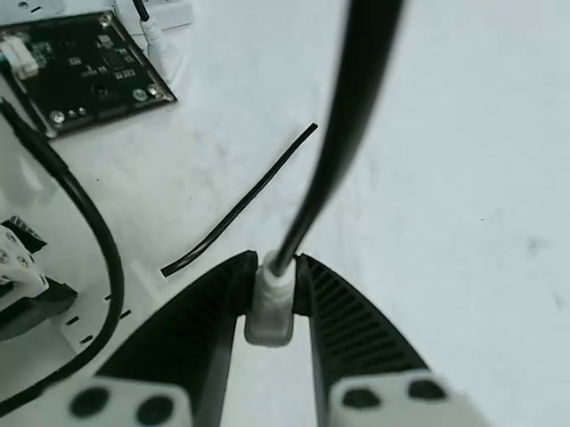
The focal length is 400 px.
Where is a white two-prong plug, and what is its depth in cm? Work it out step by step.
Position in the image: (269, 307)
Edges: (252, 295), (293, 302)
Apparent span = √((293 - 252)² + (302 - 295)²) = 42 px
True span ≈ 1.3 cm
Distance from the camera = focal length · true span / apparent span = 400 · 1.3 / 42 = 12.4 cm
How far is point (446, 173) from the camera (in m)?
0.26
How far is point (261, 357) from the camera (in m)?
0.22
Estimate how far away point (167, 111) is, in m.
0.25
